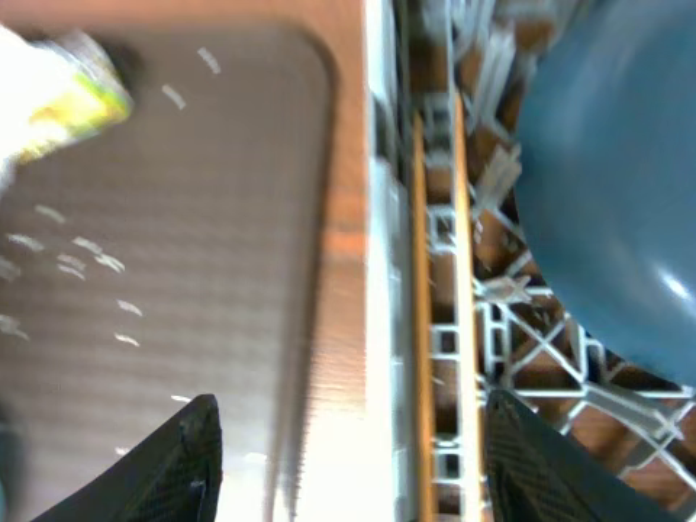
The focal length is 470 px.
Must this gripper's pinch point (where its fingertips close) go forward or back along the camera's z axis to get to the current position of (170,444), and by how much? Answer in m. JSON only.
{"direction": "back", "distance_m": 0.018}

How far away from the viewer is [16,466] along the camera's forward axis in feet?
1.014

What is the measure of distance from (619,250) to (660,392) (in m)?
0.118

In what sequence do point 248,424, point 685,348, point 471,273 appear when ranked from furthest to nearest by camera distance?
1. point 248,424
2. point 471,273
3. point 685,348

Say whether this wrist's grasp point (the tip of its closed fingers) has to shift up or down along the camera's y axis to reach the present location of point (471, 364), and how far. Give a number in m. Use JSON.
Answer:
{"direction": "down", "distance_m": 0.022}

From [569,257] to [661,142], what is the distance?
2.09 inches

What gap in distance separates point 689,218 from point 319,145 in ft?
0.666

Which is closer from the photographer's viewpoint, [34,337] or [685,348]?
[685,348]

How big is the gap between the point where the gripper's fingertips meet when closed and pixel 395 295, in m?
0.106

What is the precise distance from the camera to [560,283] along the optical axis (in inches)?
7.95

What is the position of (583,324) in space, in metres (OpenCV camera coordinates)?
(0.104, 0.028, 0.207)

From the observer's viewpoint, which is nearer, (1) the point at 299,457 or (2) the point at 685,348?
(2) the point at 685,348

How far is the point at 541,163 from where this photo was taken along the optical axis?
0.197 metres

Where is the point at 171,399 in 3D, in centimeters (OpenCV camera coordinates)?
(-11.1, 8.7, 29.8)

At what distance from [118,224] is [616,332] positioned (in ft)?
0.979

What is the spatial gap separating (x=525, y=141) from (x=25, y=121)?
0.315 metres

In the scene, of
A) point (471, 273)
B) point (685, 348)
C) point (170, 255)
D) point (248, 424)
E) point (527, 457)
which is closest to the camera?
point (527, 457)

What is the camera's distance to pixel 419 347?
0.261m

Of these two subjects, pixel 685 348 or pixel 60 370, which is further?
pixel 60 370

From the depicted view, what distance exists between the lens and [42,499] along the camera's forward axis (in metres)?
0.304

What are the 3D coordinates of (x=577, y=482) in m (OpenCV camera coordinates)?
(0.031, 0.030, 0.063)

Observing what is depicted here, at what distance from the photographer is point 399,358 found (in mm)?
202

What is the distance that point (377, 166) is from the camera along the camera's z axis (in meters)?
0.195

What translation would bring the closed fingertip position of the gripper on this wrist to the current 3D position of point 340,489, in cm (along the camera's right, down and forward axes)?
(-0.5, 10.1, 18.4)

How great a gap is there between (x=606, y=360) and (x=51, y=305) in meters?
0.347

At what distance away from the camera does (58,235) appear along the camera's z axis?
0.323 meters

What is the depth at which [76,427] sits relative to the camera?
30.6 centimetres
